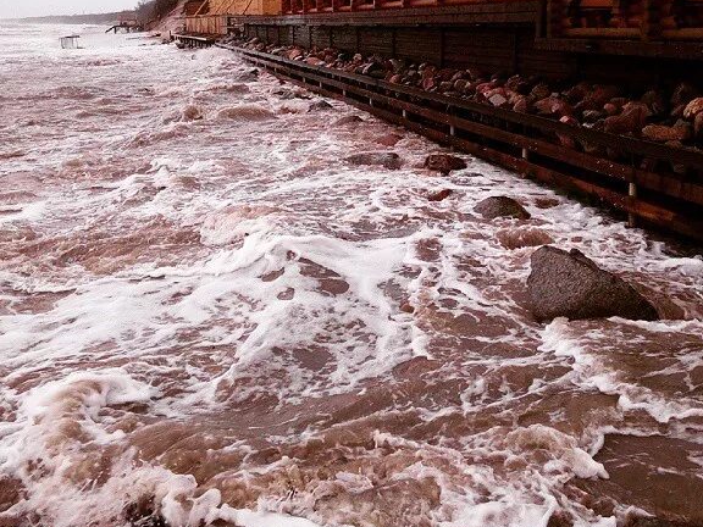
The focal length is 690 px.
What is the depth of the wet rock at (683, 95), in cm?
846.9
